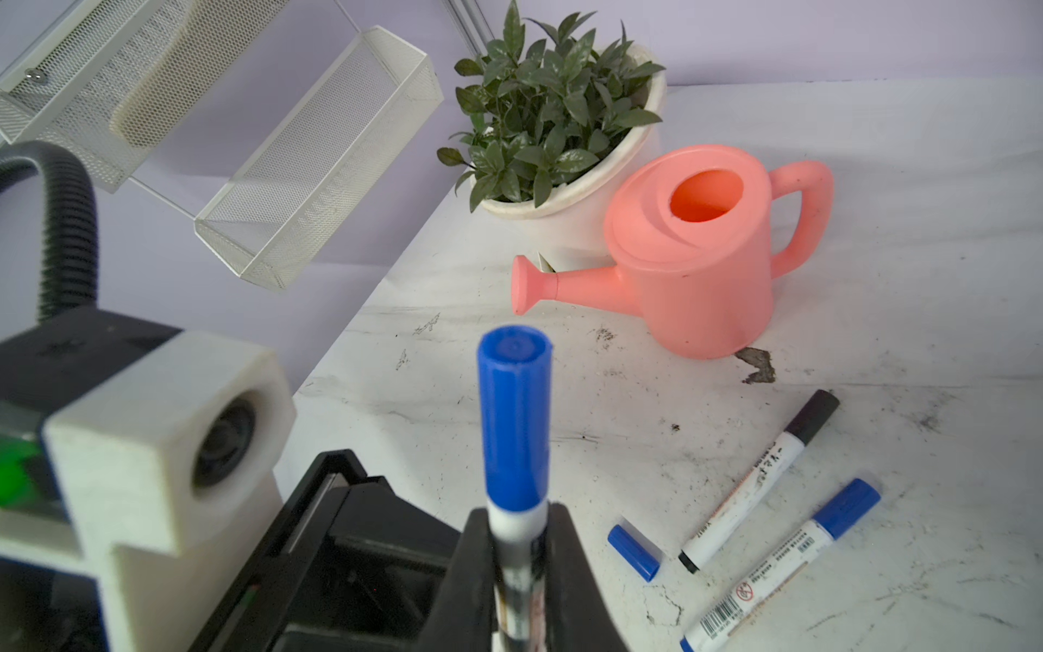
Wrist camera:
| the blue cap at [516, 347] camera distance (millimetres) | 61 |
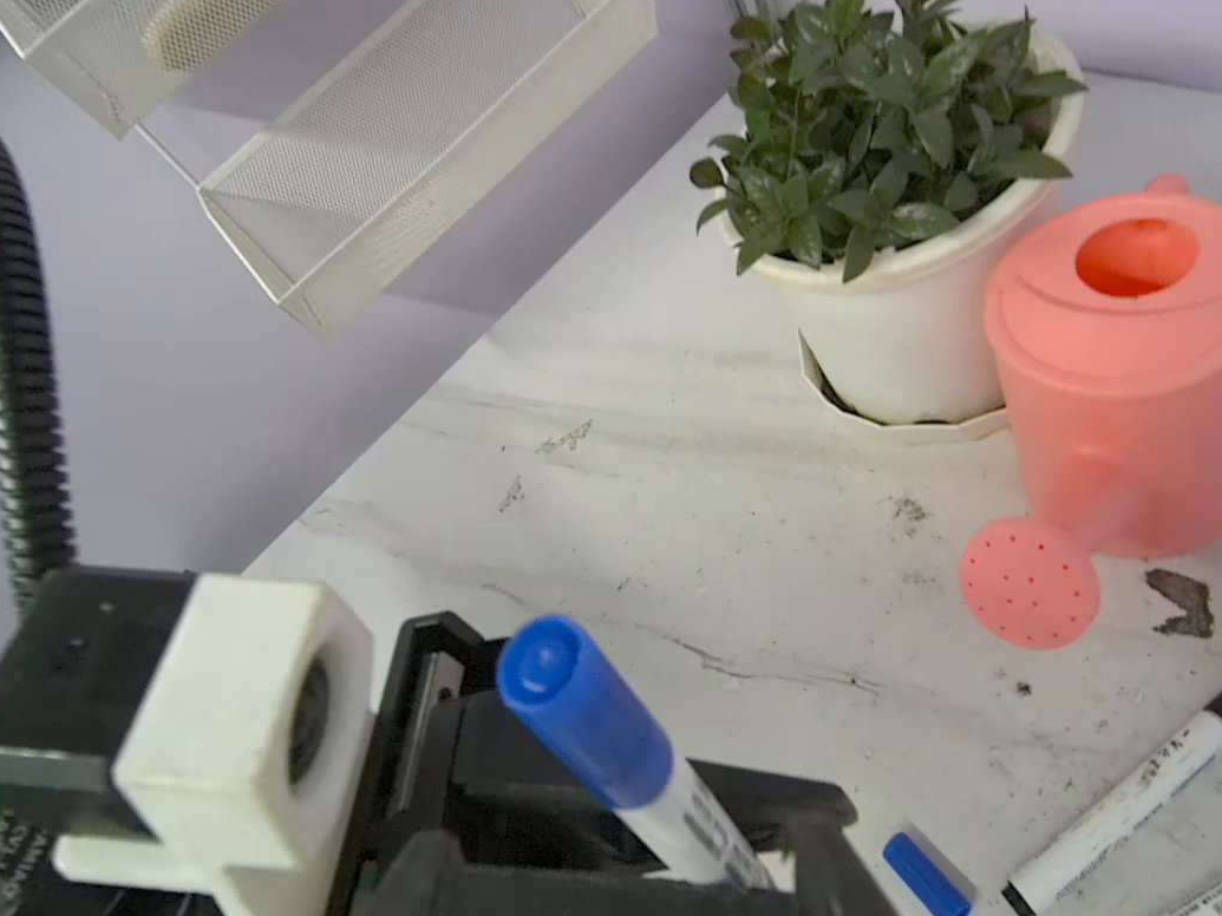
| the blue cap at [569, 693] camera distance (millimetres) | 98 |
